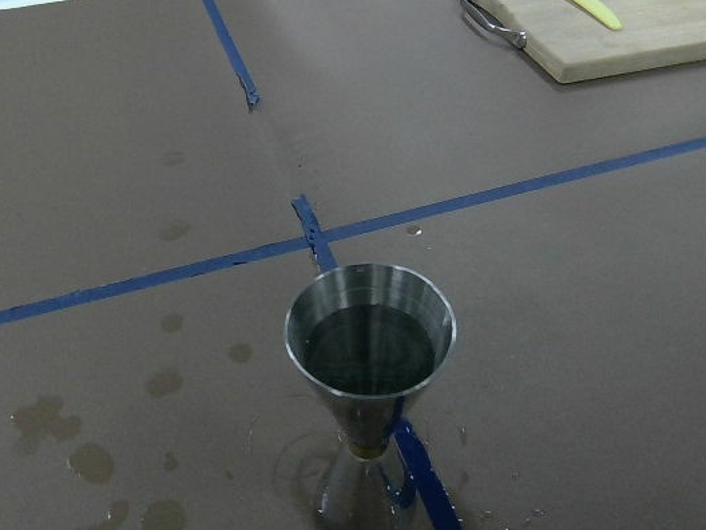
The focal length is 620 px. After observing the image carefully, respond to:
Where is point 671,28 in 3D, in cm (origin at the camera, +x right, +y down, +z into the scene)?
(26.4, -19.6, 51.1)

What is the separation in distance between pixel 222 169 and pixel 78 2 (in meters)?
0.316

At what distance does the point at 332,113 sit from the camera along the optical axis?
0.460 m

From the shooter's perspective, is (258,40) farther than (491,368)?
Yes

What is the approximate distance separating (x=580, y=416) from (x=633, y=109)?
27.7cm

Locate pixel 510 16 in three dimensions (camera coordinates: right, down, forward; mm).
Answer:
(135, -213, 533)

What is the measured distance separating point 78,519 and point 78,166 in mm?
246

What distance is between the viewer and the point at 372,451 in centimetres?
21.4

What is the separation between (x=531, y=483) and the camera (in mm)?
261

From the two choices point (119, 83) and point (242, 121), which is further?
point (119, 83)

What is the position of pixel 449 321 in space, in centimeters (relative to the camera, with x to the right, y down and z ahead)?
(2.8, 1.6, 17.7)

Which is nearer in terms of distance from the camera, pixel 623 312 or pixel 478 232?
pixel 623 312

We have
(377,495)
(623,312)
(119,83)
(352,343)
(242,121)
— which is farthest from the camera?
(119,83)

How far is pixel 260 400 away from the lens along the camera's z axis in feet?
0.953

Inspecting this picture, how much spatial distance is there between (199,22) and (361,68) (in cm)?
16.8

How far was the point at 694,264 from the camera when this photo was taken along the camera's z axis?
34.8cm

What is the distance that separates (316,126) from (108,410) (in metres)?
0.246

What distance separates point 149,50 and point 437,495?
0.440m

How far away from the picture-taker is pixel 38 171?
41.4 cm

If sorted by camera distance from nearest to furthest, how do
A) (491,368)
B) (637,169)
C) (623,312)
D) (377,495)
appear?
(377,495)
(491,368)
(623,312)
(637,169)

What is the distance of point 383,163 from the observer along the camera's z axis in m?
0.417

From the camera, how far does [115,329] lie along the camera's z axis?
12.64 inches

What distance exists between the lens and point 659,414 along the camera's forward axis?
0.283 meters
